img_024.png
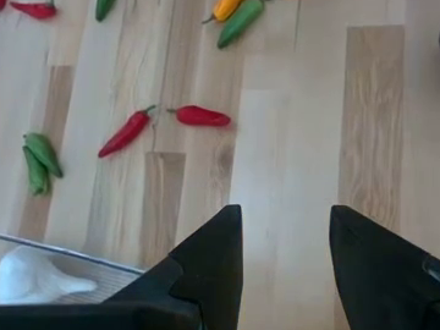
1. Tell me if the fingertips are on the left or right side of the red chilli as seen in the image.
Right
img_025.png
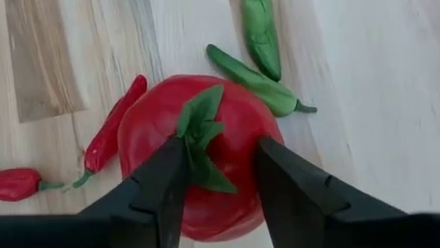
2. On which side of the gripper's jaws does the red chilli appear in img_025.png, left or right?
Left
